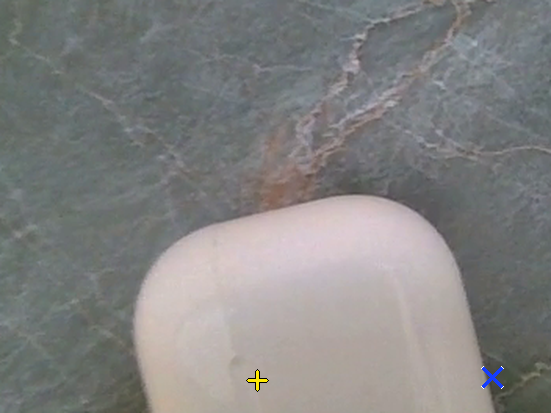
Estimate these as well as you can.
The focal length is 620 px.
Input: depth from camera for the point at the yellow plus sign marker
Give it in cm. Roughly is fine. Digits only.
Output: 8
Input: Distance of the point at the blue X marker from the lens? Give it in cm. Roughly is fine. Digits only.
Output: 9
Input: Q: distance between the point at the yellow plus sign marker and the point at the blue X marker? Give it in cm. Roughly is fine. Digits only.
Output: 4
